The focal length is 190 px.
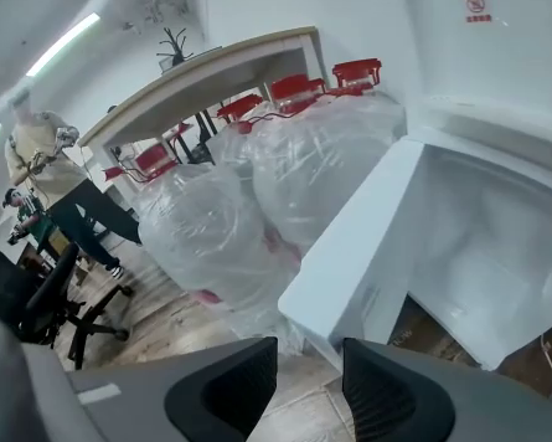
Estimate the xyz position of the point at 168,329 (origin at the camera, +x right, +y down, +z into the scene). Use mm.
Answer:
(-463, 423, 665)

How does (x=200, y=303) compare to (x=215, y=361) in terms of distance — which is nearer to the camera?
(x=215, y=361)

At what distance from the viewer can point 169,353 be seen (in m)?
0.571

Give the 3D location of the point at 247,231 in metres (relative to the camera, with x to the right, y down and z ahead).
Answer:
(-0.054, 0.019, 0.357)

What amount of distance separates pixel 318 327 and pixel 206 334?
2.145 feet

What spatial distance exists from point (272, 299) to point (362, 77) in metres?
0.497

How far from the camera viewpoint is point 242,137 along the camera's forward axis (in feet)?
1.014

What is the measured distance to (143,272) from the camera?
119.2 cm

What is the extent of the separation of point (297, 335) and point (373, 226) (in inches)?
17.12

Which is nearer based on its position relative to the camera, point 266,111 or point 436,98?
point 436,98

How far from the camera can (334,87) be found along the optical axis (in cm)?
27.6

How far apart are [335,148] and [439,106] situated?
14.4 centimetres

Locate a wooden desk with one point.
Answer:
(213, 68)

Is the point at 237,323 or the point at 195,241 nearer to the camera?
the point at 195,241

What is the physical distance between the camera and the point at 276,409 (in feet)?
1.032

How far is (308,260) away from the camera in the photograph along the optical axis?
110 mm

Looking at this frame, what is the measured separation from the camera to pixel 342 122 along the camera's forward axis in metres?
0.257

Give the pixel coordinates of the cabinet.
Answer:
(510, 255)

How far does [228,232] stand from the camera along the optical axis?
330mm
